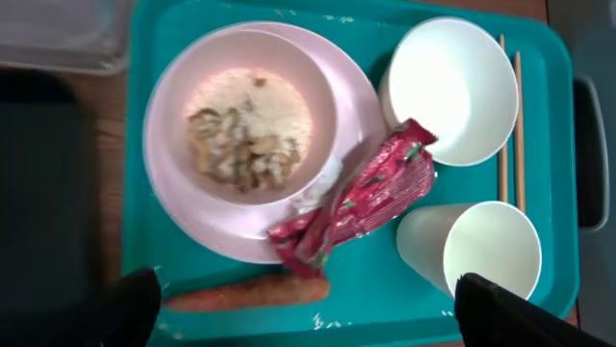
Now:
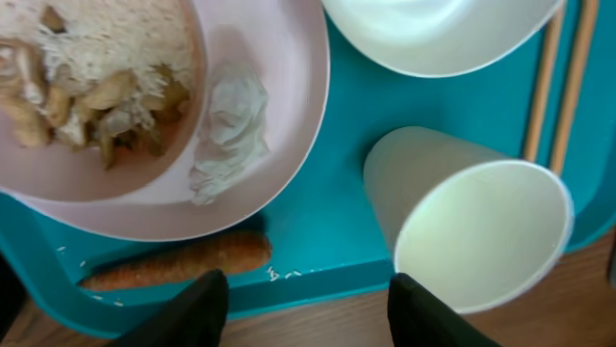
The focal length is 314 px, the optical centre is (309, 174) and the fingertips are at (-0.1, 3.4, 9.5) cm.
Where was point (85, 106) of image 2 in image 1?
[248, 150]
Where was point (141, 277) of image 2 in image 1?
[224, 296]
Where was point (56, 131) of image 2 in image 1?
[216, 166]
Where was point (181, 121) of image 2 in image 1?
[291, 175]
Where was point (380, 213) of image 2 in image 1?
[415, 259]
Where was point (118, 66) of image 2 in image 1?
[272, 133]
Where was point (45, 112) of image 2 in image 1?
[218, 152]
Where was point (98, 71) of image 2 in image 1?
[262, 133]
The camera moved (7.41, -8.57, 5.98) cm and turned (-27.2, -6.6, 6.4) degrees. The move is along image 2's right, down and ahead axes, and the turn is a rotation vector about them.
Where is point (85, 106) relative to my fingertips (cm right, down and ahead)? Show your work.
In image 1: (248, 150)
Lens distortion: small
Corrected for the turn = (248, 150) rotated by (27.2, 6.6, -6.4) degrees = (267, -10)
Shift in x = 267 - 85 = 182 px
Pixels from centre = 267 - 309 = -42 px
Depth = (focal length × move right - pixels from centre × move ahead) / shift = (314 × 7.41 - (-42) × 5.98) / 182 = (2326.74 - (-251.16)) / 182 = 2577.9 / 182 = 14.2 cm
Right of the camera ≈ -10.3 cm
Down from the camera ≈ -3.1 cm
From the fingertips = (right, down, depth) - fingertips = (-10.3, -3.1, 14.2) - (-0.1, 3.4, 9.5) = (-10.2, -6.5, 4.7) cm
Would the fingertips close on that exact spot? no
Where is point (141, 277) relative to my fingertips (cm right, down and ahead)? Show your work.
In image 1: (224, 296)
Lens distortion: small
Corrected for the turn = (224, 296) rotated by (27.2, 6.6, -6.4) degrees = (271, 146)
Shift in y = 146 - 277 = -131 px
Pixels from centre = 146 - 174 = -28 px
Depth = (focal length × move down - pixels from centre × move ahead) / shift = (314 × (-8.57) - (-28) × 5.98) / (-131) = (-2690.98 - (-167.44)) / (-131) = -2523.54 / (-131) = 19.3 cm
Right of the camera = (x - centre x) × depth / focal length = (141 - 309) × 19.3 / 314 = -10.3 cm
Down from the camera = (y - centre y) × depth / focal length = (277 - 174) × 19.3 / 314 = 6.3 cm
From the fingertips = (right, down, depth) - fingertips = (-10.3, 6.3, 19.3) - (-0.1, 3.4, 9.5) = (-10.2, 2.9, 9.8) cm
Would the fingertips close on that exact spot? no
